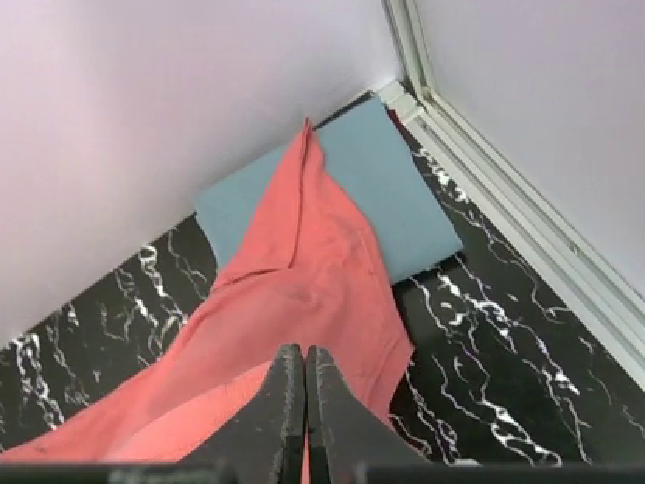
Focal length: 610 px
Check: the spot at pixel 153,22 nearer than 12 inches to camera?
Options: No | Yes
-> No
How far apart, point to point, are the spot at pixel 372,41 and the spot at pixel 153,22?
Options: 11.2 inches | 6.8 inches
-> 11.2 inches
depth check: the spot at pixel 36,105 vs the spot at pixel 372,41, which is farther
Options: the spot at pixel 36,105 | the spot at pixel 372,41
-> the spot at pixel 372,41
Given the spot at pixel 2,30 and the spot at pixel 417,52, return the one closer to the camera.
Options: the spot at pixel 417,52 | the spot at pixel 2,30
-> the spot at pixel 2,30
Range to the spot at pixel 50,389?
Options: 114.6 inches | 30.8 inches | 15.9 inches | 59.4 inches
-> 30.8 inches
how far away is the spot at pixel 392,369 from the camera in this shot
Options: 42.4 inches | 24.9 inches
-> 24.9 inches
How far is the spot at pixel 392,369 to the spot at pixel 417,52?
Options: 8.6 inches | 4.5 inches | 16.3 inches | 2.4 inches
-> 16.3 inches
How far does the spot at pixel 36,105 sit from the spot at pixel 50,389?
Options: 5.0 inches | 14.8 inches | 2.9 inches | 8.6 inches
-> 14.8 inches
